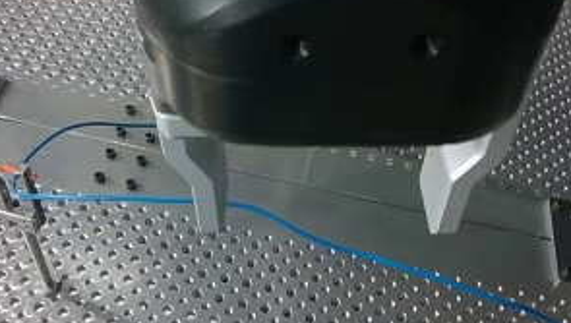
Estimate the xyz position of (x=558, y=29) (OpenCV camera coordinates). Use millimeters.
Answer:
(367, -177, 807)

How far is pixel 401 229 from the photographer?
22.53 inches

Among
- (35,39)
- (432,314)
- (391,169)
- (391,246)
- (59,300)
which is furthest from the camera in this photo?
(35,39)

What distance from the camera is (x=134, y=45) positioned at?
675 millimetres

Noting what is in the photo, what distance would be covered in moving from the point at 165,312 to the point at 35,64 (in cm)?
32.0

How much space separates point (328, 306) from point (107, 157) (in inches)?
10.09

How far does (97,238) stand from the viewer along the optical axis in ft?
1.702

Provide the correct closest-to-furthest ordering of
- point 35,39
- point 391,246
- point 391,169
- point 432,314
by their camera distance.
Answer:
point 432,314
point 391,246
point 391,169
point 35,39

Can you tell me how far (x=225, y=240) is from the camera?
536 mm

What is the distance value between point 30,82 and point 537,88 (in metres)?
0.584

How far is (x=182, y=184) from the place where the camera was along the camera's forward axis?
1.863 ft

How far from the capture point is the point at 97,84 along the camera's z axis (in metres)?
0.631

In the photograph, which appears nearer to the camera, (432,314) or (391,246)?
(432,314)

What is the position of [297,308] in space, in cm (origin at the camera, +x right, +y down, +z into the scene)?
(1.0, 12.8, 50.4)

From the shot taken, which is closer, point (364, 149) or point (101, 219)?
point (101, 219)

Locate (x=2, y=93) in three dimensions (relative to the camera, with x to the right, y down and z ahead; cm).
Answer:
(-28.8, -6.9, 60.5)

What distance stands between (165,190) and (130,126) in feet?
0.277

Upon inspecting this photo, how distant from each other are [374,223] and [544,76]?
33.5 centimetres

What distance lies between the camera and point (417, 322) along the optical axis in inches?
20.19

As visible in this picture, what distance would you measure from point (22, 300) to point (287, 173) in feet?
0.878

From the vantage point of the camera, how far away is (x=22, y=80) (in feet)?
2.033

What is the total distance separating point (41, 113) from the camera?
1.959 ft

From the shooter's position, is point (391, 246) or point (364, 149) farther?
point (364, 149)
